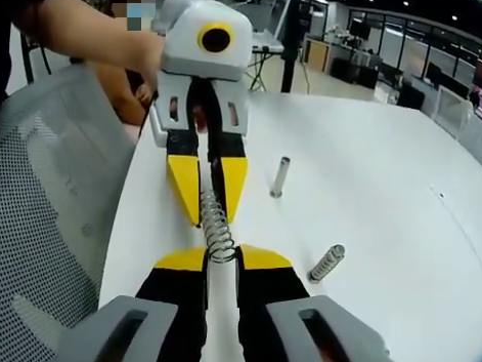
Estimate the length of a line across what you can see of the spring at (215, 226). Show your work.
Actual size ≈ 1.6 cm
Endpoints: (203, 229), (227, 224)
Size in the image = sqrt((227 - 203)^2 + (229 - 224)^2) = 25 px
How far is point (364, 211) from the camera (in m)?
0.252
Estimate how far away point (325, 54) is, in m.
4.229
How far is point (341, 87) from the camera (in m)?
3.712
